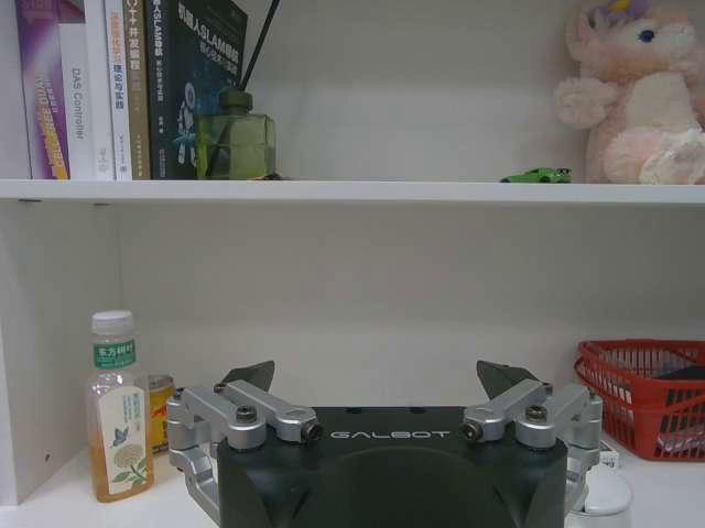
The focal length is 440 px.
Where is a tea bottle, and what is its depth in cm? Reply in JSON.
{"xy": [118, 404], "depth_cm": 46.3}
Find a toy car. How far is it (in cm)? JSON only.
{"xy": [537, 175], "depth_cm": 50.7}
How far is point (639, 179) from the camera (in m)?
0.491
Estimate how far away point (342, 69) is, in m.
0.647
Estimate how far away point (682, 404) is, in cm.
52.3
